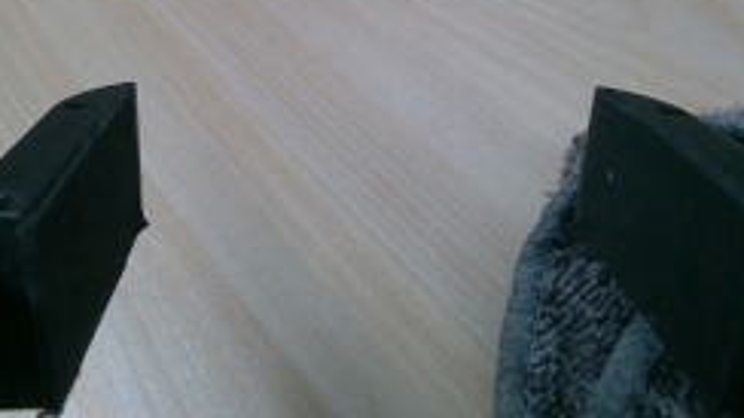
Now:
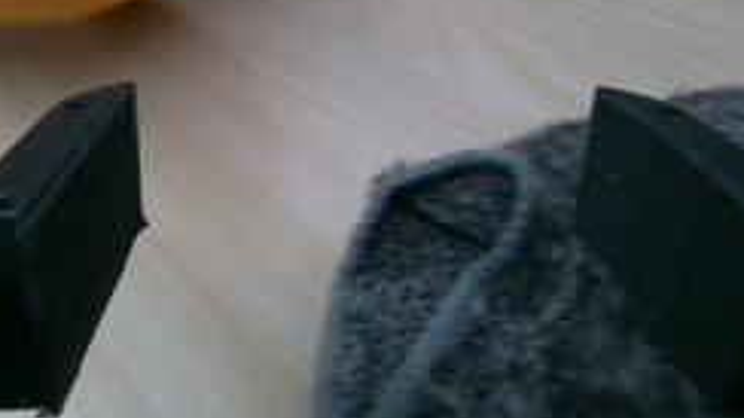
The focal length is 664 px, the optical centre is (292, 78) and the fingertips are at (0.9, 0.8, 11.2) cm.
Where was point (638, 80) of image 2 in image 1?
out of view
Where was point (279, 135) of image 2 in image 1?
[431, 76]
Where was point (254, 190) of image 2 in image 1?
[403, 134]
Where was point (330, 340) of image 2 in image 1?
[516, 322]
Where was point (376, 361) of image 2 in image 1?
[570, 353]
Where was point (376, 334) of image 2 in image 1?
[570, 320]
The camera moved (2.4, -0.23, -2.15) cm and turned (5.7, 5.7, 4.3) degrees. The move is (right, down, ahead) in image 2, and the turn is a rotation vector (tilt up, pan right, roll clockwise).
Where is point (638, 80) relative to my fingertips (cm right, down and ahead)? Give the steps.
In image 1: out of view, so can't triangulate
Depth ≈ 19.9 cm
Right of the camera = (x − centre x) × depth / focal length = (638 − 292) × 19.9 / 664 = 10.4 cm
Down from the camera = (y − centre y) × depth / focal length = (80 − 78) × 19.9 / 664 = 0.1 cm
Offset = (right, down, depth) − fingertips = (10.4, 0.1, 19.9) − (0.9, 0.8, 11.2) = (9.5, -0.7, 8.7) cm
If I closed now, would that point be between the fingertips? no
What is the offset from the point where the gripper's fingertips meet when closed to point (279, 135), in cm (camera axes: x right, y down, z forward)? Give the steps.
In image 1: (431, 76)
Lens distortion: small
With the camera's turn undone = (431, 76) rotated by (-5.7, -5.7, -4.3) degrees = (366, 134)
Parallax in x = 366 − 279 = 87 px
Pixels from centre = 366 − 292 = 74 px
Depth = (focal length × move right − pixels from centre × move ahead) / parallax = (664 × 2.4 − 74 × (-2.15)) / 87 = (1593.6 − (-159.1)) / 87 = 1752.7 / 87 = 20.1 cm
Right of the camera = (x − centre x) × depth / focal length = (279 − 292) × 20.1 / 664 = -0.4 cm
Down from the camera = (y − centre y) × depth / focal length = (135 − 78) × 20.1 / 664 = 1.7 cm
Offset = (right, down, depth) − fingertips = (-0.4, 1.7, 20.1) − (0.9, 0.8, 11.2) = (-1.3, 0.9, 8.9) cm
If I closed now, would that point be between the fingertips? no
